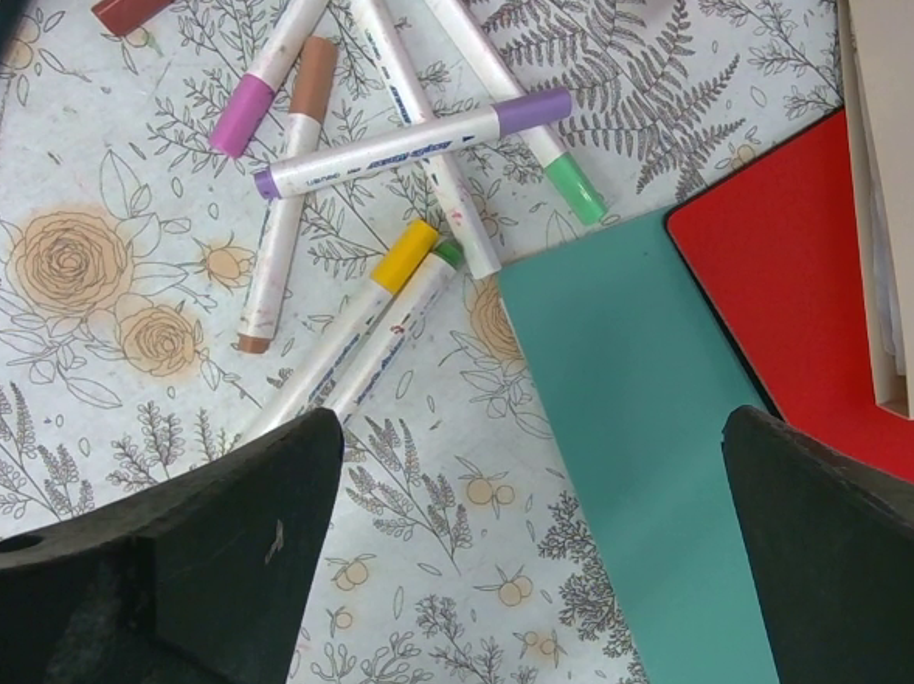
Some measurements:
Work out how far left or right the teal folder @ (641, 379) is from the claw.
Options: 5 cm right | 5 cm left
5 cm right
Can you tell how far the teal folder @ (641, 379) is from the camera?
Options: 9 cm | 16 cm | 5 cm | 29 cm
29 cm
